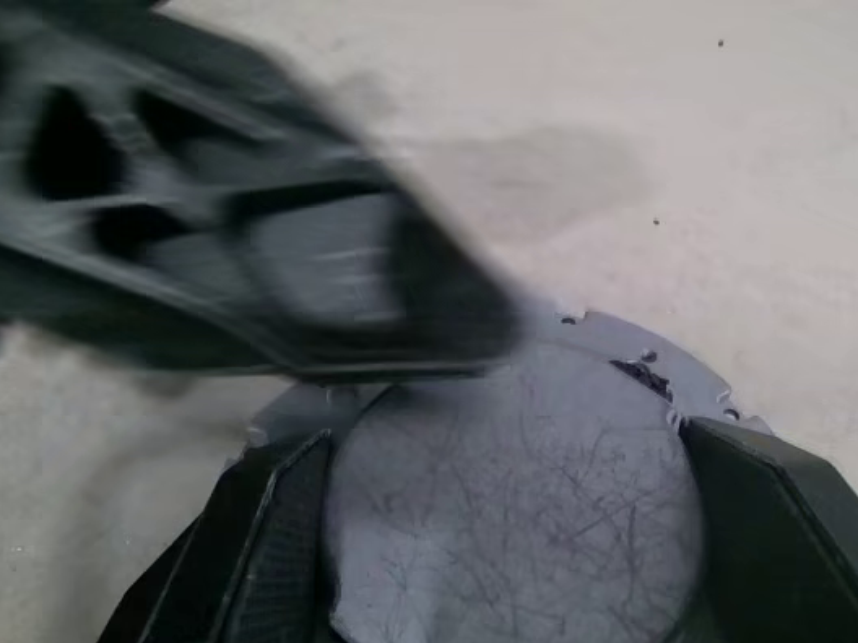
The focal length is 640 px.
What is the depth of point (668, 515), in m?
0.091
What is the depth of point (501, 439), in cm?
9.8
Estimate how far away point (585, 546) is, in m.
0.088
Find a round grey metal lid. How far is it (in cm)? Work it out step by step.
Position in the image: (514, 535)
Edge pixels: (328, 543), (701, 520)
Span in pixels = sqrt((701 - 328)^2 + (543 - 520)^2) = 374 px
Real span ≈ 5.3 cm
Distance = focal length * real span / span in pixels = 640 * 5.3 / 374 = 9.1 cm
